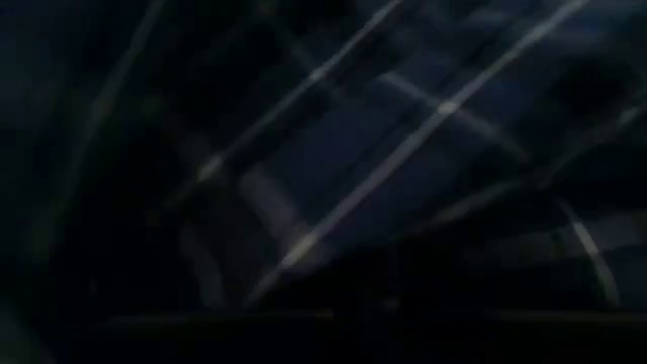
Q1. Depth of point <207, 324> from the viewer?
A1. Estimated at 37 millimeters.

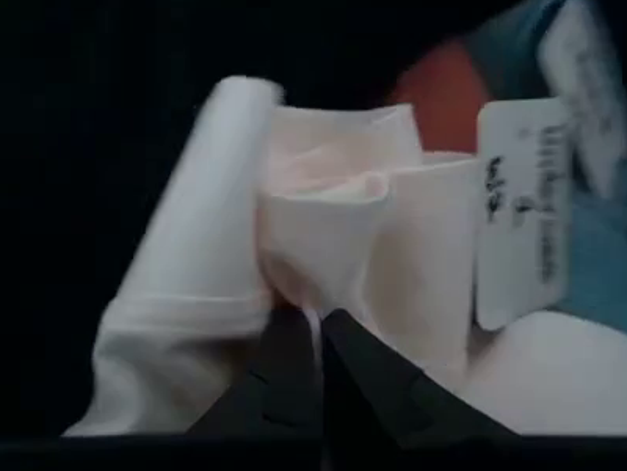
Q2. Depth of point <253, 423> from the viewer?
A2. Estimated at 60 millimeters.

